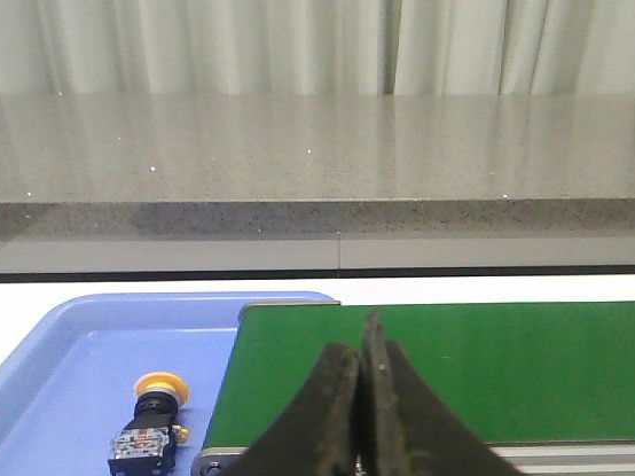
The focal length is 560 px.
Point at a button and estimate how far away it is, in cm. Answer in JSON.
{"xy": [150, 422], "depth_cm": 38.3}
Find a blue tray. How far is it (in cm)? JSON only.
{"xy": [61, 345], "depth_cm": 48.8}
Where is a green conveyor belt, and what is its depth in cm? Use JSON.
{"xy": [485, 366], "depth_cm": 37.9}
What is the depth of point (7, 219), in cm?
58.0
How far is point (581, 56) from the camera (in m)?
1.08
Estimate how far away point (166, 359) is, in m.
0.49
